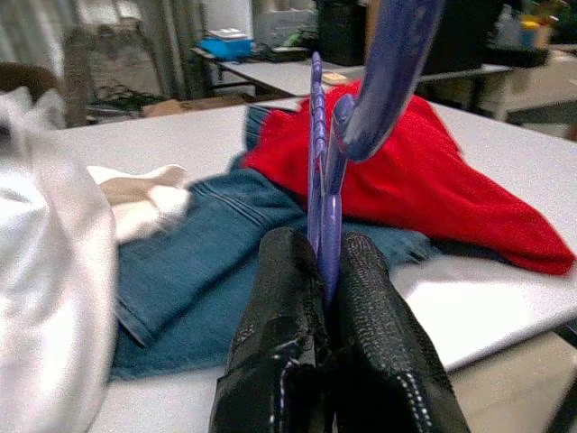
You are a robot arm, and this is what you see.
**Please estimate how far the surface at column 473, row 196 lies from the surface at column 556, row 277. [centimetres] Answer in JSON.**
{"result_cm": 8.4}

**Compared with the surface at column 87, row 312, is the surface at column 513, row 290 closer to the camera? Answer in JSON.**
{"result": false}

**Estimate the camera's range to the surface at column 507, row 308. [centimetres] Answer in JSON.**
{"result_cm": 24.8}

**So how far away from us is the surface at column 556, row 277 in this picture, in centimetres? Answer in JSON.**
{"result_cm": 27.3}

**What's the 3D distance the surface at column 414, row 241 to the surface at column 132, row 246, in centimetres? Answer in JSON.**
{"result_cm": 20.7}

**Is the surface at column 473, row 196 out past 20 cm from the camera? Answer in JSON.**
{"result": true}

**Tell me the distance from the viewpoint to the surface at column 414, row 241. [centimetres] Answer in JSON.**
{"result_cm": 26.0}

